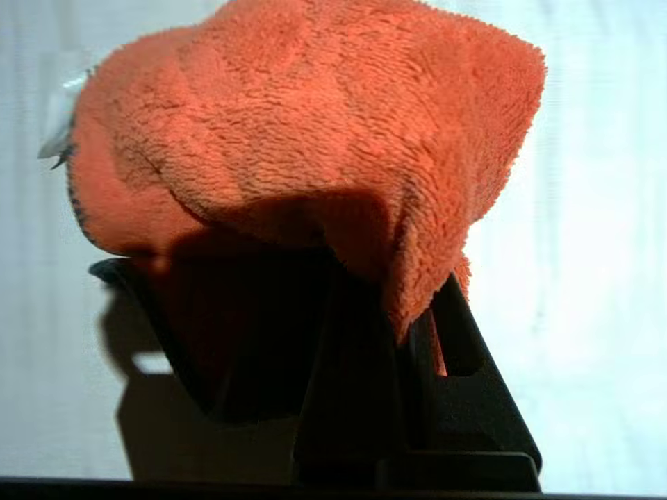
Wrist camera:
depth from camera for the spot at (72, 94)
14.3 cm

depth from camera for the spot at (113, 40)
14.5 cm

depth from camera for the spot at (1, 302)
13.9 cm

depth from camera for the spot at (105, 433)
14.6 cm

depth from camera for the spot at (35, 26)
14.1 cm

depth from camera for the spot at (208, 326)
13.8 cm

